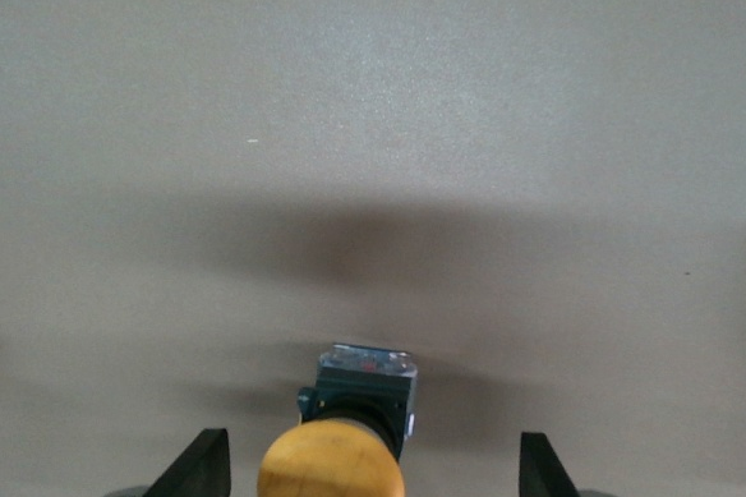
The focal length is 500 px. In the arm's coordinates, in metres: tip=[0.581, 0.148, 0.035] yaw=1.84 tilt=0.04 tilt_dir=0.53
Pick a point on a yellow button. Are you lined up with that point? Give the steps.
Yellow button: pixel (330, 481)
Going straight down, the gripper lands at: (379, 445)
Gap right in the picture ≈ -0.010 m
Gap up in the picture ≈ 0.013 m (measured in the arm's xy plane; from this camera angle, the point appears below the landing spot)
Picture right, in the arm's axes = (cos(yaw), sin(yaw)) = (cos(1.84), sin(1.84)) = (-0.266, 0.964)
Picture up, in the arm's axes = (-sin(yaw), cos(yaw)) = (-0.964, -0.266)
Move = gap right · picture right + gap up · picture up = -0.010 · (-0.266, 0.964) + 0.013 · (-0.964, -0.266) = (-0.010, -0.013) m
New position = tip + move = (0.581, 0.148) + (-0.010, -0.013) = (0.571, 0.135) m
Length of the move = √((-0.010)² + (-0.013)²) = 0.016 m
Lined up (within 0.02 m)? 0.016 < 0.02, so yes
